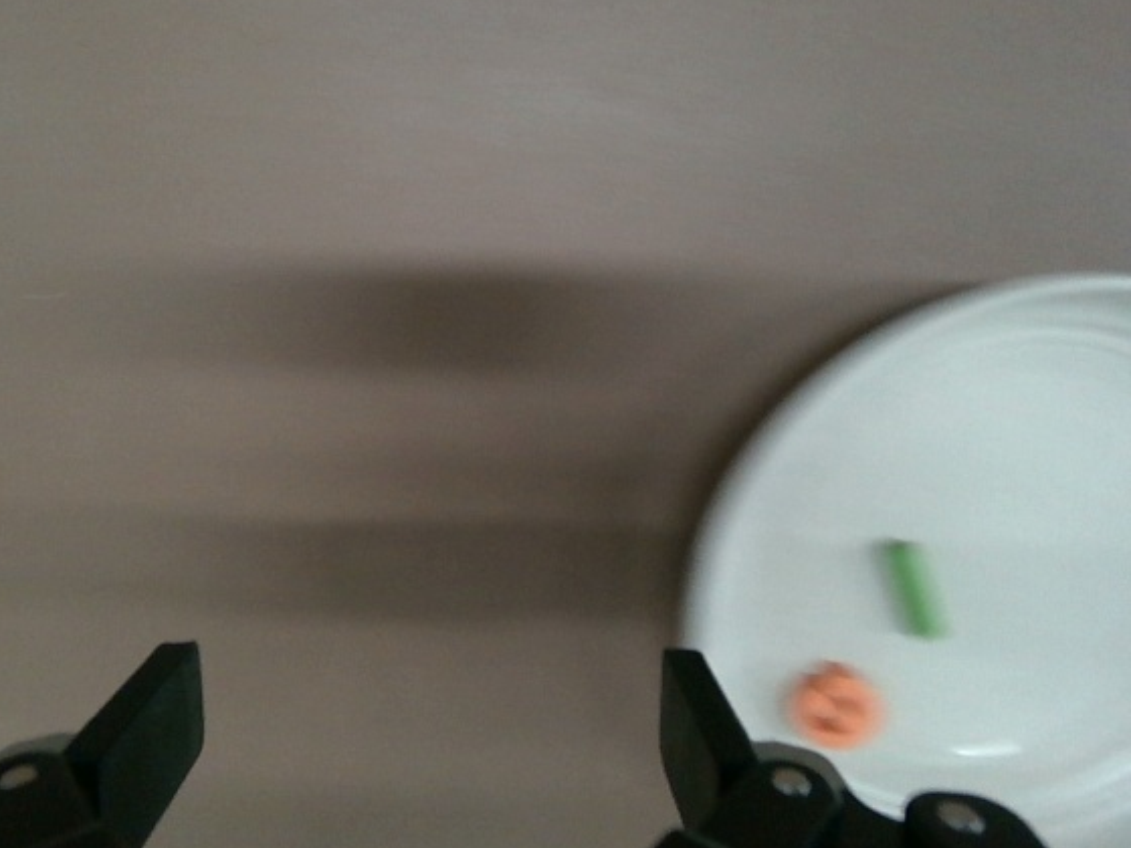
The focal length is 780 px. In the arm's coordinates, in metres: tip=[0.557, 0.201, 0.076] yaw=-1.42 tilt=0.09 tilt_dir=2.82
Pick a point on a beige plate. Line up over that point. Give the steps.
Beige plate: pixel (1053, 416)
Going straight down, the gripper lands at: (463, 522)
Gap right in the image ~ 0.173 m
Gap up in the image ~ 0.034 m
Image right, in the arm's axes = (cos(yaw), sin(yaw)) = (cos(-1.42), sin(-1.42)) = (0.150, -0.989)
Image up, in the arm's axes = (-sin(yaw), cos(yaw)) = (0.989, 0.150)
Move = gap right * image right + gap up * image up = 0.173 * (0.150, -0.989) + 0.034 * (0.989, 0.150) = (0.060, -0.166) m
Target = tip + move = (0.557, 0.201) + (0.060, -0.166) = (0.617, 0.035) m
Distance to move = sqrt(0.060**2 + (-0.166)**2) = 0.177 m
Lined up to begin with (within 0.02 m)? 0.177 >= 0.02, so no
